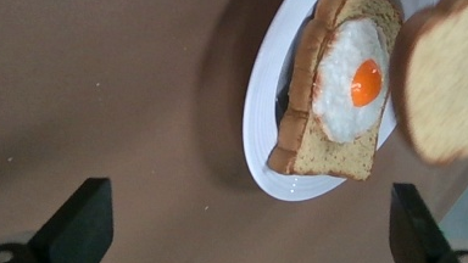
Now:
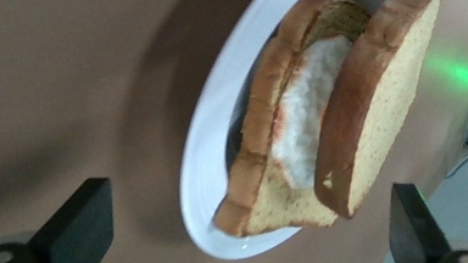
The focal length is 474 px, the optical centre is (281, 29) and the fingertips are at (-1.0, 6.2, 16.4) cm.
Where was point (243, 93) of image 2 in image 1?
[287, 64]
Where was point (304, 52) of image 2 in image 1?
[335, 30]
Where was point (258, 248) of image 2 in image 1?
[306, 195]
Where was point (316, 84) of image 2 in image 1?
[346, 55]
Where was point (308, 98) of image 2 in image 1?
[340, 66]
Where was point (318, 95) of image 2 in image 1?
[348, 64]
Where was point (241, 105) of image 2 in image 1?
[287, 74]
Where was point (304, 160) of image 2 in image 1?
[338, 117]
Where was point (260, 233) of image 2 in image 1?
[304, 174]
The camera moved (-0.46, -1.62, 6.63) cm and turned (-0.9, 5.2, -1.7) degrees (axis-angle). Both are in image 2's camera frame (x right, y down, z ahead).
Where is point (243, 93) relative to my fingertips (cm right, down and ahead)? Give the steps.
In image 1: (287, 64)
Lens distortion: small
Corrected for the turn = (287, 64) rotated by (0.9, -5.2, 1.7) degrees = (243, 56)
Disparity in y = 56 - 93 = -37 px
Pixels from centre = 56 - 29 = 27 px
Depth = (focal length * move down - pixels from centre * move ahead) / disparity = (474 * (-1.62) - 27 * 6.63) / (-37) = (-767.88 - 179.01) / (-37) = -946.89 / (-37) = 25.6 cm
Right of the camera = (x - centre x) * depth / focal length = (243 - 281) * 25.6 / 474 = -2.1 cm
Down from the camera = (y - centre y) * depth / focal length = (93 - 29) * 25.6 / 474 = 3.5 cm
Offset = (right, down, depth) - fingertips = (-2.1, 3.5, 25.6) - (-1.0, 6.2, 16.4) = (-1.1, -2.7, 9.2) cm
Would closing now pinch that exact spot? no
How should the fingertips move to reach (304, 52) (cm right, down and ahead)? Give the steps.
In image 1: (335, 30)
Lens distortion: small
Corrected for the turn = (335, 30) rotated by (0.9, -5.2, 1.7) degrees = (292, 24)
Disparity in y = 24 - 52 = -28 px
Pixels from centre = 24 - 29 = -5 px
Depth = (focal length * move down - pixels from centre * move ahead) / disparity = (474 * (-1.62) - (-5) * 6.63) / (-28) = (-767.88 - (-33.15)) / (-28) = -734.73 / (-28) = 26.2 cm
Right of the camera = (x - centre x) * depth / focal length = (304 - 281) * 26.2 / 474 = 1.3 cm
Down from the camera = (y - centre y) * depth / focal length = (52 - 29) * 26.2 / 474 = 1.3 cm
Offset = (right, down, depth) - fingertips = (1.3, 1.3, 26.2) - (-1.0, 6.2, 16.4) = (2.3, -4.9, 9.8) cm
Would closing now pinch that exact spot? no
